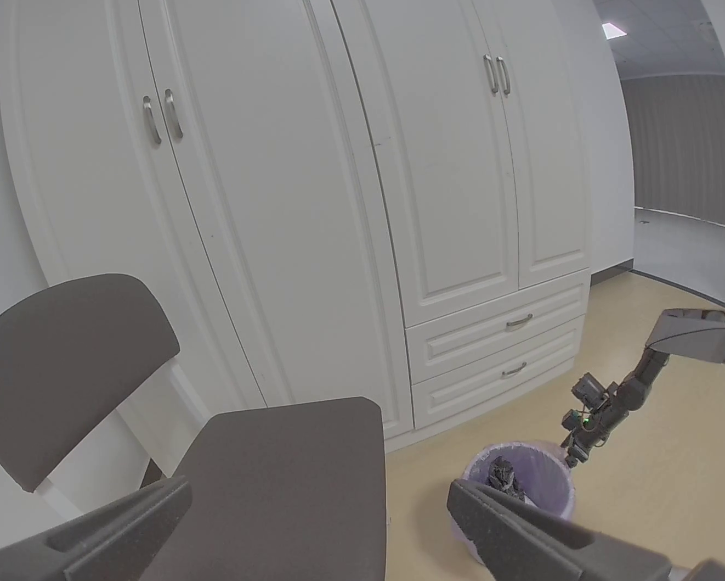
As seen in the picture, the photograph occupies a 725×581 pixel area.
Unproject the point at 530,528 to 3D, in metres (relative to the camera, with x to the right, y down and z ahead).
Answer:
(0.043, 0.054, 0.049)

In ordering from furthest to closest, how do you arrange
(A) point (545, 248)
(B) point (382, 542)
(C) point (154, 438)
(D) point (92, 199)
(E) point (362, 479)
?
(A) point (545, 248) → (C) point (154, 438) → (D) point (92, 199) → (E) point (362, 479) → (B) point (382, 542)

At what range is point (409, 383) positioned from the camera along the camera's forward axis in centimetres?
78.9

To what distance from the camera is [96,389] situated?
0.911 ft

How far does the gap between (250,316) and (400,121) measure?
0.55 metres

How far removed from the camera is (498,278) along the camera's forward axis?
803 mm

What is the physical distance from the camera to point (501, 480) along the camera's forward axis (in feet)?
1.53

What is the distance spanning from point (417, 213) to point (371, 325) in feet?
0.94

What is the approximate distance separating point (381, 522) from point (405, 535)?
0.48 m

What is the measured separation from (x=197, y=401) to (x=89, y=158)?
57.4 centimetres

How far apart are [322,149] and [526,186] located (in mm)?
577

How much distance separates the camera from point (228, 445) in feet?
1.39

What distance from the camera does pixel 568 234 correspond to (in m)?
0.86

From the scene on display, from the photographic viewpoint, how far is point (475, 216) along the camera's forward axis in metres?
0.73

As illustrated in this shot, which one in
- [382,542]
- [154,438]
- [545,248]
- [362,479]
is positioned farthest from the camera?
[545,248]

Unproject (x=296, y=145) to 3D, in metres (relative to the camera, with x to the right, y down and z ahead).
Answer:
(-0.126, -0.301, 0.553)

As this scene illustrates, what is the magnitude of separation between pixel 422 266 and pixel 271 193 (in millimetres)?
390

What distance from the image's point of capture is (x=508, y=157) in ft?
2.37

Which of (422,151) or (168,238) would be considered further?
(422,151)

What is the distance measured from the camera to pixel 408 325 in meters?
0.74

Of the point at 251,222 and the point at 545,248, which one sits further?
the point at 545,248

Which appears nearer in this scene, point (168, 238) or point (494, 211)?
point (168, 238)

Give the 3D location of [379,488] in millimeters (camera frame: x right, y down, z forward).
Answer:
(30, 257, 319)
